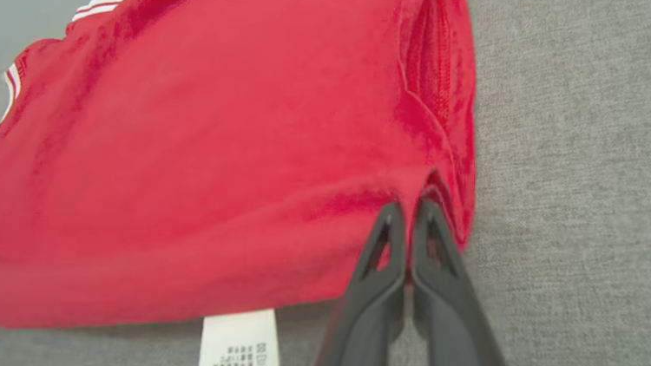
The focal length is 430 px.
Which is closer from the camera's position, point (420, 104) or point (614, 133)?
point (614, 133)

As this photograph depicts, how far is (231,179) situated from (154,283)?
0.057m

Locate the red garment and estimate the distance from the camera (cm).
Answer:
[228, 128], 24.0 cm

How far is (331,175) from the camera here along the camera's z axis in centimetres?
18.9

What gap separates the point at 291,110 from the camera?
8.77 inches

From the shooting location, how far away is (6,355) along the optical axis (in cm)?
25.6

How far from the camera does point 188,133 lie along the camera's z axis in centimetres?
25.4

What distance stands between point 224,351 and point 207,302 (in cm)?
2.2

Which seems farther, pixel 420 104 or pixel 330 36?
pixel 330 36

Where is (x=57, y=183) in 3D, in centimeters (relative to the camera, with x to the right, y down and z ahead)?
(-16.9, 0.0, 29.9)

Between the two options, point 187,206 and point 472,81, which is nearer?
point 472,81

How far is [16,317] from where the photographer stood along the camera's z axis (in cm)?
24.3

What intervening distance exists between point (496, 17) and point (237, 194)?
14.9 cm

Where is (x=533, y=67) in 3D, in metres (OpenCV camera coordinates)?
(0.087, -0.049, 0.170)

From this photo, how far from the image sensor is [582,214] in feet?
0.439

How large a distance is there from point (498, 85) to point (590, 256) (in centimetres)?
8.1

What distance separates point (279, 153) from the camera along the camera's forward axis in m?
0.212

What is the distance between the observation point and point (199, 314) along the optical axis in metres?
0.191
